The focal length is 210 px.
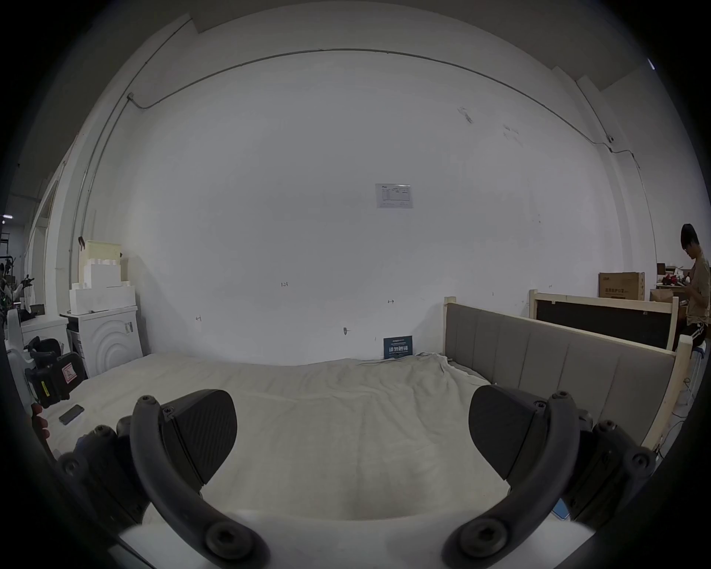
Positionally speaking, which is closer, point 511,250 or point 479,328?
point 479,328

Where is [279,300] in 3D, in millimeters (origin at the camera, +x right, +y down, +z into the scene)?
(-444, 88, 1167)

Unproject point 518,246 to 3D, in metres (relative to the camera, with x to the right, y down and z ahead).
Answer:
(1.222, -0.292, 1.253)

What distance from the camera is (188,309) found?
1126 mm

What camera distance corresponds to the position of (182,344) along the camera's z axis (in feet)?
3.687

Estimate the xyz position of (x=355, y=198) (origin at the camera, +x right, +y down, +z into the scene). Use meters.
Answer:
(-0.001, -0.513, 1.183)

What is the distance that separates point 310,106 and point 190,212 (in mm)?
1142

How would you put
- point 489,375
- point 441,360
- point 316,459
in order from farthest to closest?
point 441,360
point 489,375
point 316,459

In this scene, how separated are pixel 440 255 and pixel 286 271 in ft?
3.042

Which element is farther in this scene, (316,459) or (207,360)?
(207,360)

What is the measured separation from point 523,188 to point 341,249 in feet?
5.154

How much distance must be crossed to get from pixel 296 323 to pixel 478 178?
157.2cm

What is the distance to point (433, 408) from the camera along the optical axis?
23.77 inches

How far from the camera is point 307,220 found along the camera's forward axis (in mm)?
1167

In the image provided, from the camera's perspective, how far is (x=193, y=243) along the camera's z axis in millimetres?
1119

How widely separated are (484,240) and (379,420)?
1267 mm

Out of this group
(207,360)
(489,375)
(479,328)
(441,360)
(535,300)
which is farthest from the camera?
(535,300)

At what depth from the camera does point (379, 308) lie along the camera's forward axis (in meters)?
1.206

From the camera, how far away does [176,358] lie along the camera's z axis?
1.005 meters

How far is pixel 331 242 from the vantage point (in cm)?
118.0

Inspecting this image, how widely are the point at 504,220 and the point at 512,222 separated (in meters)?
0.089

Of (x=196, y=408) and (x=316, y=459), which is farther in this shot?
(x=316, y=459)

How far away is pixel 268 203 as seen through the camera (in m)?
1.148
